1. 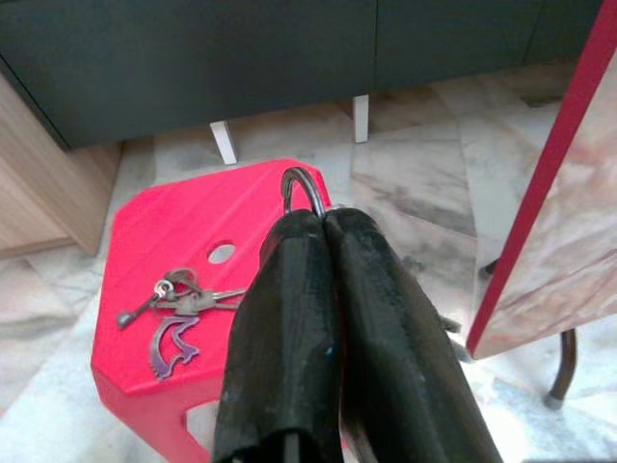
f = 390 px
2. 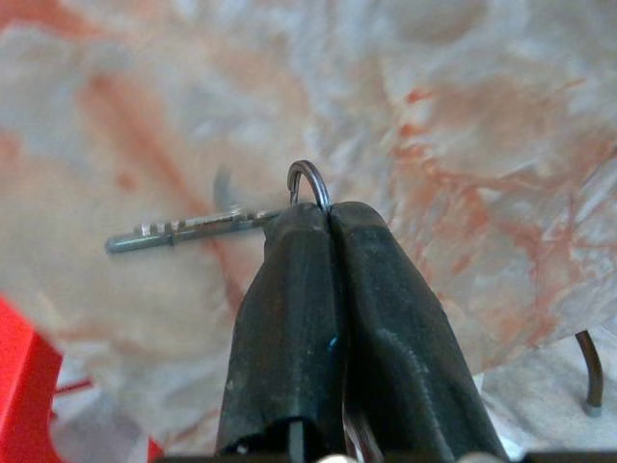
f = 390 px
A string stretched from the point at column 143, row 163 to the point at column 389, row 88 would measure 0.160 m.
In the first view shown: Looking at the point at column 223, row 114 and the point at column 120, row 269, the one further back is the point at column 223, row 114.
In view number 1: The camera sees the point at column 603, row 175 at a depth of 0.279 m.
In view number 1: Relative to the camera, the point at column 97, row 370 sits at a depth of 0.348 m.
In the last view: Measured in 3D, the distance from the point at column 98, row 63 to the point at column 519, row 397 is 0.935 m.
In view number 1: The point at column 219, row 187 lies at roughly 0.478 m from the camera.
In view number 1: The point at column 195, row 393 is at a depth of 0.344 m.
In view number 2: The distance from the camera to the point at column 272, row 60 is 0.219 m.
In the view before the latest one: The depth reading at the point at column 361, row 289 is 0.063 m.
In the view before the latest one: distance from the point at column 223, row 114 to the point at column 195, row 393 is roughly 0.741 m
